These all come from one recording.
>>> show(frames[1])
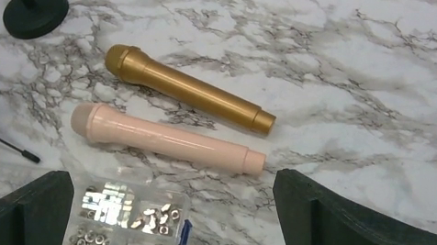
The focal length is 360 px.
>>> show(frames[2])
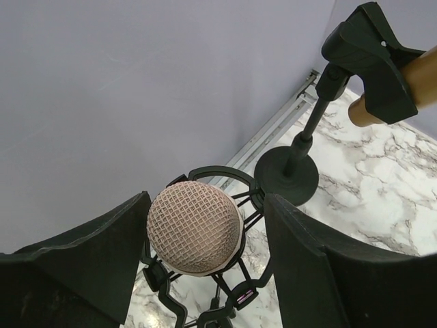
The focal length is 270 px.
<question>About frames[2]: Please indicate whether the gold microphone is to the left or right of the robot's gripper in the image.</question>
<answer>right</answer>
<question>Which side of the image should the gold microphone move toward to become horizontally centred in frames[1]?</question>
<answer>right</answer>
